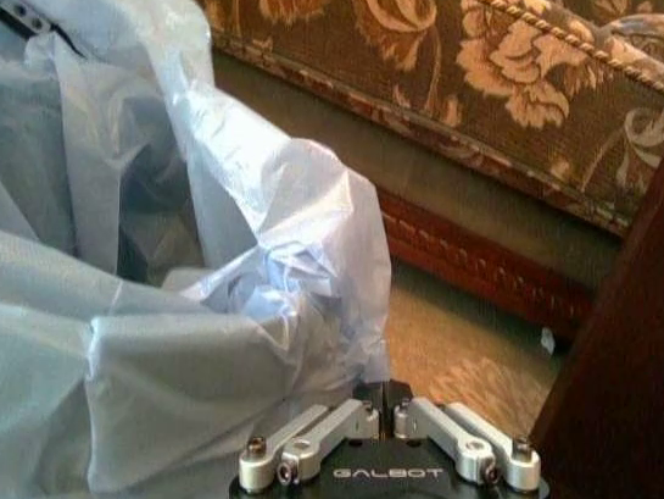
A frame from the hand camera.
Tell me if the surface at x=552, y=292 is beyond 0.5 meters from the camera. Yes.
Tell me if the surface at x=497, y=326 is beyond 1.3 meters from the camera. No.
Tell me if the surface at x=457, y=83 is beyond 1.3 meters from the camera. No.
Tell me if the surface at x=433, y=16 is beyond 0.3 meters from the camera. Yes.
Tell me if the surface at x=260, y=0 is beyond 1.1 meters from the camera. No.
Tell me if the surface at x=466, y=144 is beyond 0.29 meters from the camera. Yes.
